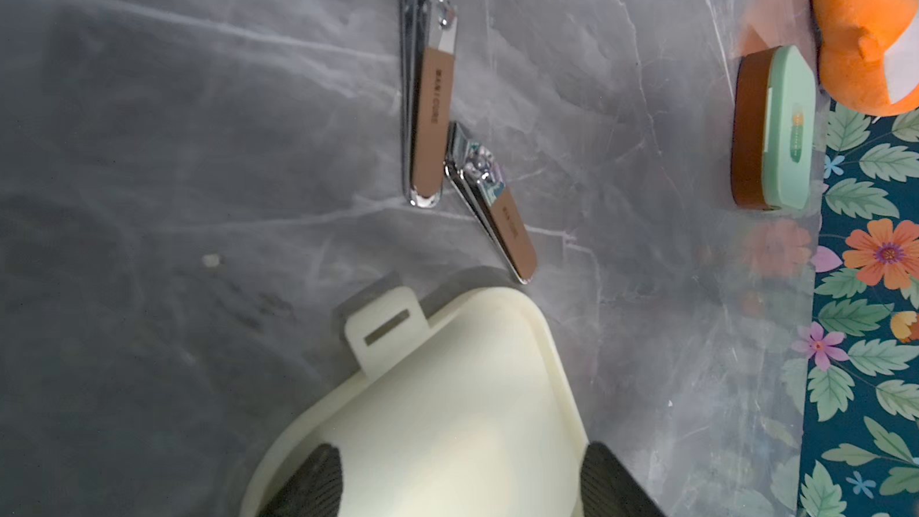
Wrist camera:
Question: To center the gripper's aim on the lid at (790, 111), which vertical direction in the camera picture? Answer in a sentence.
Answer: Aiming the end effector at the lid at (790, 111) requires, in the camera image, a move up.

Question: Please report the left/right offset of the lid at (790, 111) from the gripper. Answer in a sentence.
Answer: To be in line with the lid at (790, 111), the fingertips should slide 23.4 cm right.

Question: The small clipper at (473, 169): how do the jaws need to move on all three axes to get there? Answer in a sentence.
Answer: Your fingertips get to the small clipper at (473, 169) if you move the hand 0.1 cm right, 5.3 cm up and 5.5 cm forward.

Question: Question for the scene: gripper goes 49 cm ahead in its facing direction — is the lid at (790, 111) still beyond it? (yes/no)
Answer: No.

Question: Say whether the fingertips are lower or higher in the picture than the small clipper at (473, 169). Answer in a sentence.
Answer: The fingertips are lower in the picture.

